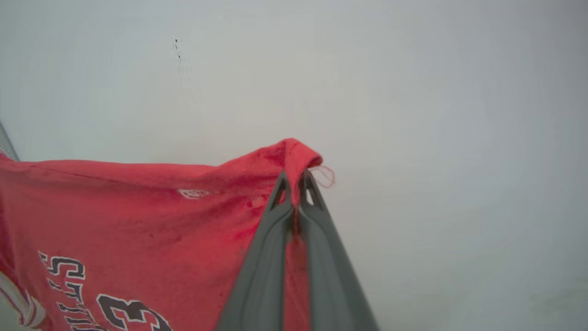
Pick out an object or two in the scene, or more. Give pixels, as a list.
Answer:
- garment (138,207)

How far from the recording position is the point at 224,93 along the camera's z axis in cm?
40.7

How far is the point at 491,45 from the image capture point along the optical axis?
0.309 metres

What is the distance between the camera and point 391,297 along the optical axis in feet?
1.470

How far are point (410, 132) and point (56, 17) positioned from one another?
76.9 centimetres

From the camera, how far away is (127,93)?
18.20 inches

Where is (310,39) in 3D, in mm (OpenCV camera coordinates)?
(28, -193, 349)

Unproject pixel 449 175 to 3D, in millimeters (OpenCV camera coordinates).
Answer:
(244, 21, 346)

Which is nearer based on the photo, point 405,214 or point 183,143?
point 405,214

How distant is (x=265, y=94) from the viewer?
1.270 ft

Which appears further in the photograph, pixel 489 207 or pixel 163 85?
pixel 163 85

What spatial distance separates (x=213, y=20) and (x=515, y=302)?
0.743 metres

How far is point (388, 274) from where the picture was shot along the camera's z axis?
43.0 centimetres

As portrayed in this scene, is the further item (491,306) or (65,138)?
(65,138)

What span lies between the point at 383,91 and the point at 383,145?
83mm

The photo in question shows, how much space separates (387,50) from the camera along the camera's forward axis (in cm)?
32.9

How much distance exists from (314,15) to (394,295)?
1.759ft

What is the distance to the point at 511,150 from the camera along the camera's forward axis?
1.036 ft
